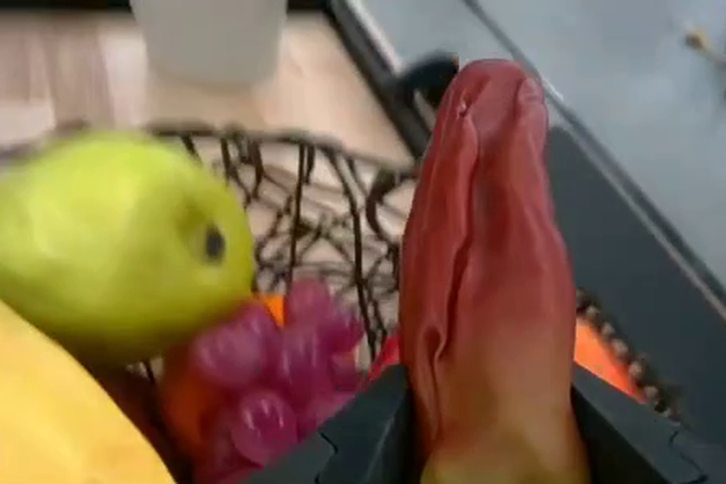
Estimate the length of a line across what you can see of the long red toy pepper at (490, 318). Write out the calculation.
True size ≈ 3.0 cm
Endpoints: (401, 326), (575, 312)
Apparent size = √((575 - 401)² + (326 - 312)²) = 175 px
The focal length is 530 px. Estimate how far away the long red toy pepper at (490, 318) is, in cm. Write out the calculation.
Depth = focal length × true size / apparent size = 530 × 3.0 / 175 = 9.1 cm
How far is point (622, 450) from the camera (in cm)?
7.3
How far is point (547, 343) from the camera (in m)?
0.085
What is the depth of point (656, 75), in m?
2.874
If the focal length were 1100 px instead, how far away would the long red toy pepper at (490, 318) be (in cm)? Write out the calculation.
Depth = focal length × true size / apparent size = 1100 × 3.0 / 175 = 18.9 cm
